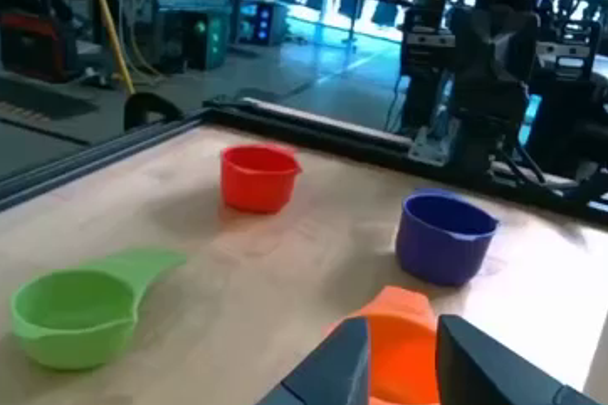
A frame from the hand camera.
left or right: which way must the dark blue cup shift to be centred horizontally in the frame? Left.
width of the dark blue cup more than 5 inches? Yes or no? No.
